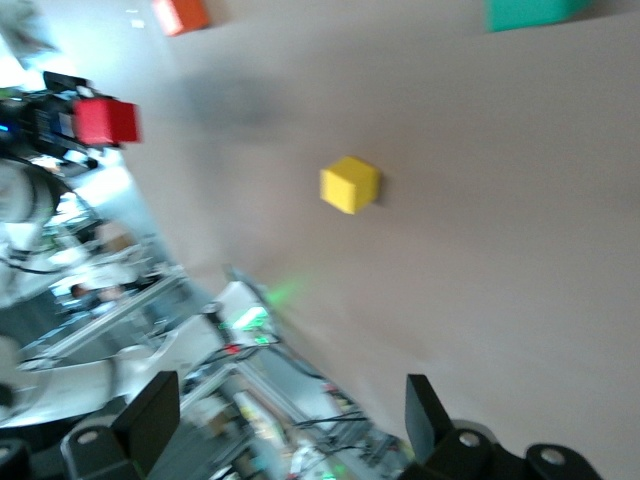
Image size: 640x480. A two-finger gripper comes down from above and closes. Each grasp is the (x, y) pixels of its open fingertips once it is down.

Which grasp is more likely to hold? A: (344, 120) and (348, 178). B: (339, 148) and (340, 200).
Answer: B

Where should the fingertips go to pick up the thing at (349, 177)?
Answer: [[359, 155], [360, 214]]

